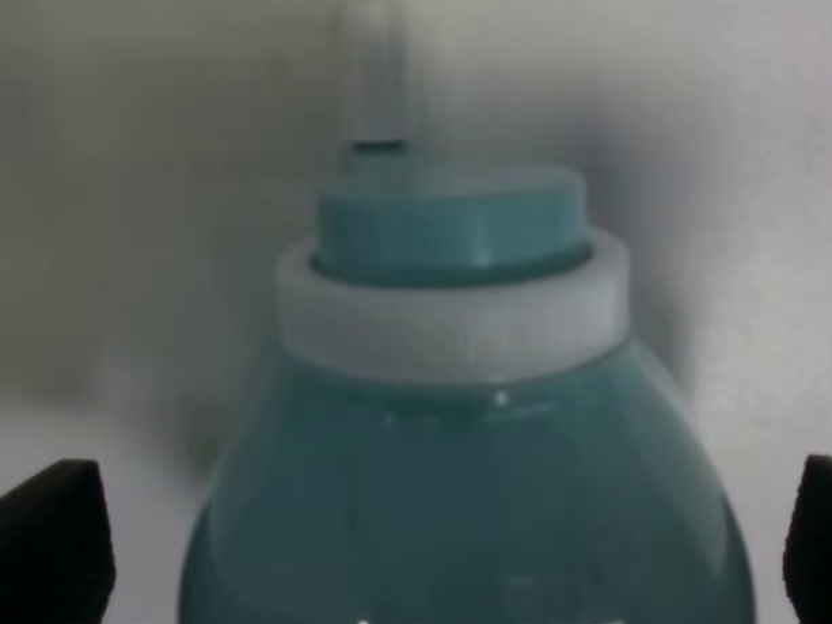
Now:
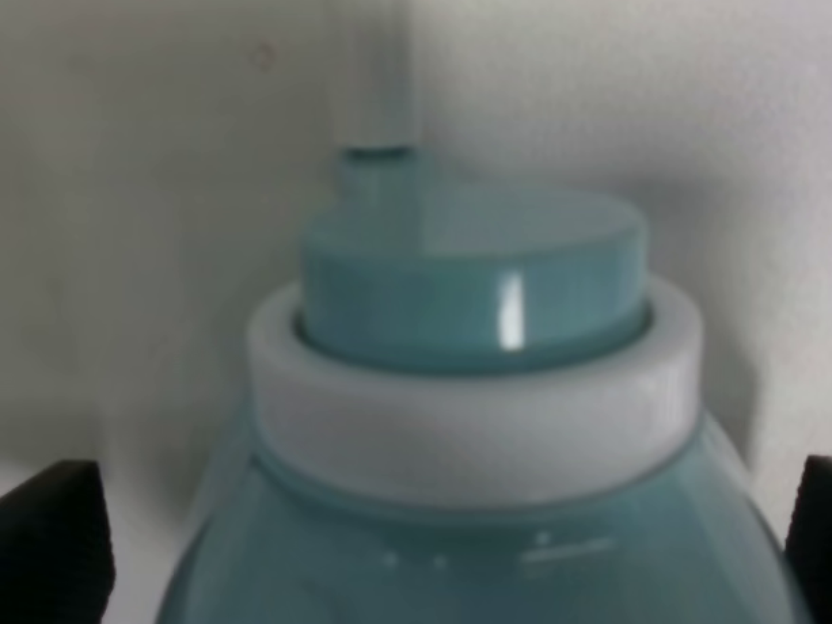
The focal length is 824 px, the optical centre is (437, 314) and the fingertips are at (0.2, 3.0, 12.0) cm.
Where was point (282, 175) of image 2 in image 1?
[299, 174]
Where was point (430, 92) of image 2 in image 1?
[422, 101]
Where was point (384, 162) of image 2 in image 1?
[384, 152]
